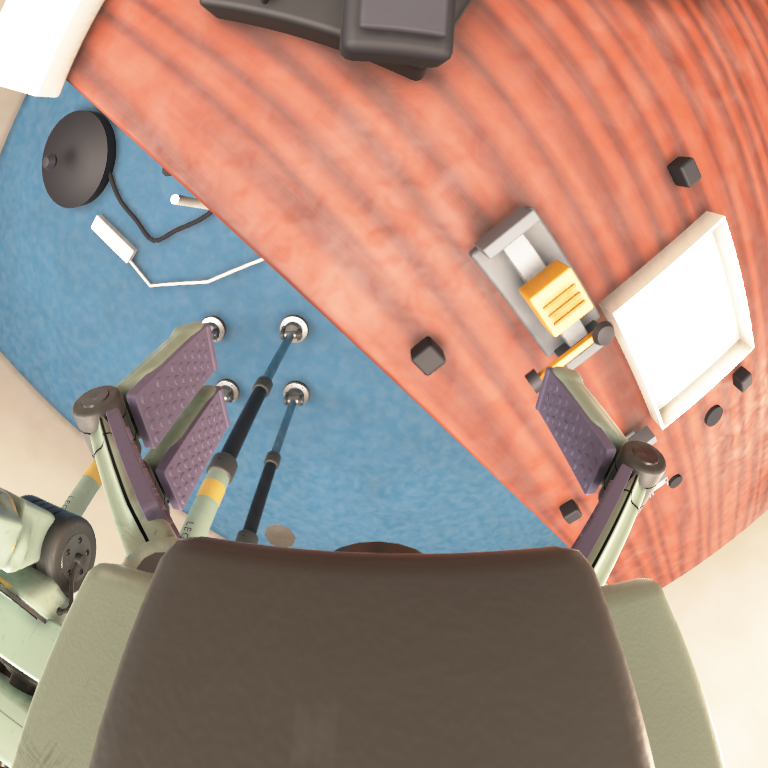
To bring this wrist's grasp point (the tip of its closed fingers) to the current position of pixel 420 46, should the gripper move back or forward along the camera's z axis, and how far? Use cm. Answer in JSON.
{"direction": "forward", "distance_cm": 4.8}

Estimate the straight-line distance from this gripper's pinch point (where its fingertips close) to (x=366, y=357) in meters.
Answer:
1.142

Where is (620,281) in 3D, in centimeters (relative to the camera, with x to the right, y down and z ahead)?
(26.9, -11.7, 35.6)

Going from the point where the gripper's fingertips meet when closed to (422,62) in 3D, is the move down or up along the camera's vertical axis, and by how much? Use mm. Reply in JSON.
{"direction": "up", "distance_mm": 232}

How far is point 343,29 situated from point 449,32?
73 millimetres

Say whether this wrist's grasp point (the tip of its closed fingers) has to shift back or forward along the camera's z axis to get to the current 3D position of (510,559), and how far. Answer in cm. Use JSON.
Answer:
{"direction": "back", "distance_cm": 11.1}

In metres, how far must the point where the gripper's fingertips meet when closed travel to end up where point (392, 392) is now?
1.211

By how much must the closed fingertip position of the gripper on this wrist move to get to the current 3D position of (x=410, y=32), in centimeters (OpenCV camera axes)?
(1.9, -22.9, 3.4)

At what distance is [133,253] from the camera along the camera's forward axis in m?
1.030

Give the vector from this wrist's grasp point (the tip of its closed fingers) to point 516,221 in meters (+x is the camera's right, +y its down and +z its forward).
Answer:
(0.115, -0.139, 0.155)

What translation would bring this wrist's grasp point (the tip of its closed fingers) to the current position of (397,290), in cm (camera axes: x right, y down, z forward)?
(1.5, -9.3, 23.6)

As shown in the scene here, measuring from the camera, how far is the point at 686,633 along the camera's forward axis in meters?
1.114

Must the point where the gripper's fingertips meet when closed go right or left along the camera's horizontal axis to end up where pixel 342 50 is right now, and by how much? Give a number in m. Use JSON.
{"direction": "left", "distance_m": 0.028}

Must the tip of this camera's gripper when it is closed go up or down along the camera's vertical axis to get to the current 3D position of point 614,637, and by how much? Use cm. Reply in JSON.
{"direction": "down", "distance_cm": 1.6}

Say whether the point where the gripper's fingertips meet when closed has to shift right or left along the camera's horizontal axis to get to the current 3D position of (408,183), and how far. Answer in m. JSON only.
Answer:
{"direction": "right", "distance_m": 0.024}

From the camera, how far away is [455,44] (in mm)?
239

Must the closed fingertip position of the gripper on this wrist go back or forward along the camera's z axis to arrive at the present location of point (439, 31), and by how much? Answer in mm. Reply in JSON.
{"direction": "forward", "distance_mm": 33}

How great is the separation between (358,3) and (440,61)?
73mm

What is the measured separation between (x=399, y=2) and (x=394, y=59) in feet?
0.156

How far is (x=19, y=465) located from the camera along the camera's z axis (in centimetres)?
108.9
